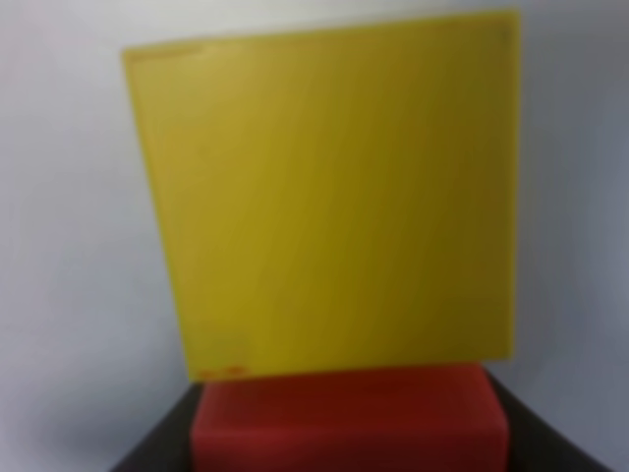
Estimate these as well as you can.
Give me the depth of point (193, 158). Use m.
0.078 m
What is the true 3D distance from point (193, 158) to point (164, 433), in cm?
4.3 cm
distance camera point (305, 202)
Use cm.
8.0 cm
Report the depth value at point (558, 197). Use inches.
5.2 in
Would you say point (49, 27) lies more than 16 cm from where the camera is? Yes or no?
no
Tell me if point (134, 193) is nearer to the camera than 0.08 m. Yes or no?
no
